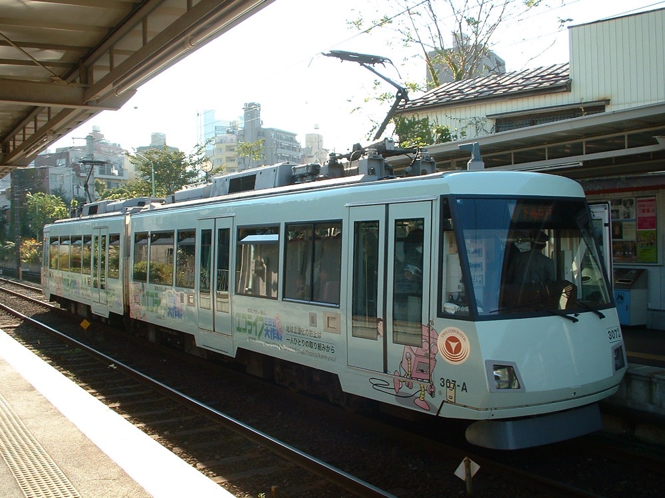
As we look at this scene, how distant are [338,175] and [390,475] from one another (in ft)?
13.5

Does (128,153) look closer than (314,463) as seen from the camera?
No

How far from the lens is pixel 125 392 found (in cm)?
1006

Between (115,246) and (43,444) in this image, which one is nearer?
(43,444)

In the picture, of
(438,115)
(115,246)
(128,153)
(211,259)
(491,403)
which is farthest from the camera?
(128,153)

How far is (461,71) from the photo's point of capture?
30938 millimetres

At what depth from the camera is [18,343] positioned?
1316 centimetres

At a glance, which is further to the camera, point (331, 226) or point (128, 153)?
point (128, 153)

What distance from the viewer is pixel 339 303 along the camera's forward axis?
283 inches

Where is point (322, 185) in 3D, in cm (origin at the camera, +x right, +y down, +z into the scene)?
(-12, -77, 789)

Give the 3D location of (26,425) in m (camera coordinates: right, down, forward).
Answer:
(-3.29, 1.90, 7.01)

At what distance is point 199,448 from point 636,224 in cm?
819

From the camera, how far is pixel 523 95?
732 inches

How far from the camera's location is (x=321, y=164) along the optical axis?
31.8 feet

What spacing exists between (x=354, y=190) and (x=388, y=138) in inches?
82.7

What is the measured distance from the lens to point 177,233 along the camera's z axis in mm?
11297

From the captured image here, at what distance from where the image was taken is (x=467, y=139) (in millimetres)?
10781

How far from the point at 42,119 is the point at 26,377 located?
18.8 ft

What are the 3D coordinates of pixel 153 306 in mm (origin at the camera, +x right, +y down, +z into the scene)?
(-3373, 1087, 12305)

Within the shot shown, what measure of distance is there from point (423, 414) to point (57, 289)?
50.0 ft

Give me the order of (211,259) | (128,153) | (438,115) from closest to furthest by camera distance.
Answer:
(211,259) < (438,115) < (128,153)

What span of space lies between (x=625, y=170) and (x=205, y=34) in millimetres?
7590

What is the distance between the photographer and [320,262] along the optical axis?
758 cm
